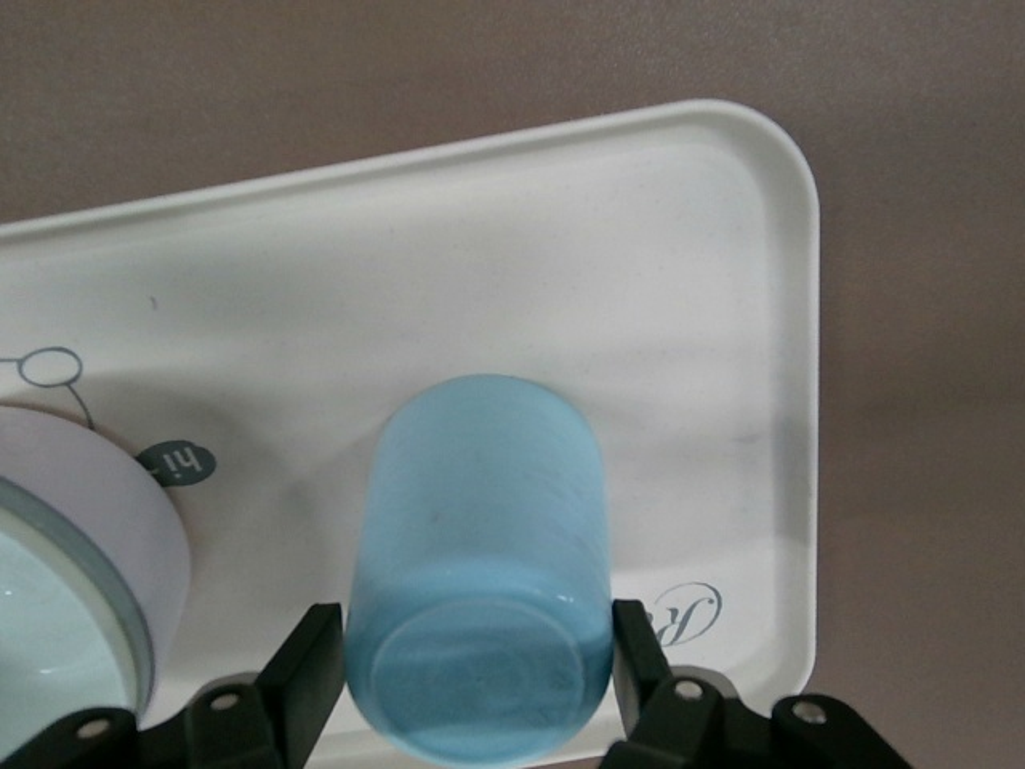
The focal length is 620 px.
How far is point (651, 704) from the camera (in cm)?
10.9
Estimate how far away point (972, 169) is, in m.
0.173
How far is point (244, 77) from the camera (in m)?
0.159
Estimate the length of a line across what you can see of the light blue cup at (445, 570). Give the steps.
True size ~ 5.8 cm
Edge pixels: (356, 570), (609, 570)
Size in the image = 609 - 356 = 253 px
